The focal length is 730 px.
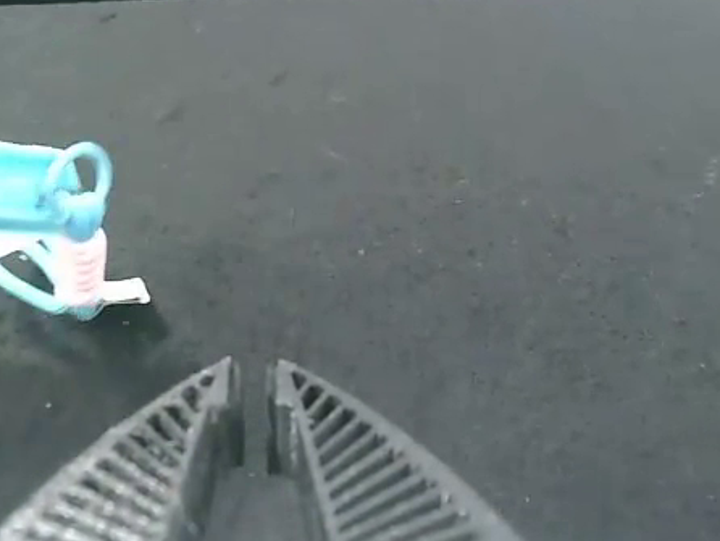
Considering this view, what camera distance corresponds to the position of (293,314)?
0.851 feet

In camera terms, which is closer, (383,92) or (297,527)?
(297,527)

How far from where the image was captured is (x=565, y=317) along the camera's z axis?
25.4 centimetres

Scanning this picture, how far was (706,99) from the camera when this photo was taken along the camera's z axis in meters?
0.320

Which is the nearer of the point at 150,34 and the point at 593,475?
the point at 593,475

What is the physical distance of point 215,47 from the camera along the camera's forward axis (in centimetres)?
36.6

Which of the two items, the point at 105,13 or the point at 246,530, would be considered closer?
the point at 246,530

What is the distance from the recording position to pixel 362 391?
0.783 ft

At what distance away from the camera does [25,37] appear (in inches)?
14.98

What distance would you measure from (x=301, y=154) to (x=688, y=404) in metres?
0.176

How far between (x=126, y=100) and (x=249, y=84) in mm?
59

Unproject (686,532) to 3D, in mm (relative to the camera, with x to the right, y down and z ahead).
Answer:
(90, 72, 208)

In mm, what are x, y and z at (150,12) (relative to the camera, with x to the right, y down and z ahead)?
(-113, -140, 388)

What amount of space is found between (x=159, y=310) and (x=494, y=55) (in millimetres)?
200

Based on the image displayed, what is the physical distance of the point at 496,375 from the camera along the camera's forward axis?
24.1 centimetres

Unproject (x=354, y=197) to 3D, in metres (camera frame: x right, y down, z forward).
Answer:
(-0.002, -0.030, 0.295)

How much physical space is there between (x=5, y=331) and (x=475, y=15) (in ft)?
0.868

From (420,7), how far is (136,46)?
5.83 inches

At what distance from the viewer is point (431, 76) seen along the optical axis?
0.342 metres

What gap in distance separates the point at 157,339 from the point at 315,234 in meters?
0.073

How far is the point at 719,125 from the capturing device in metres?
0.310
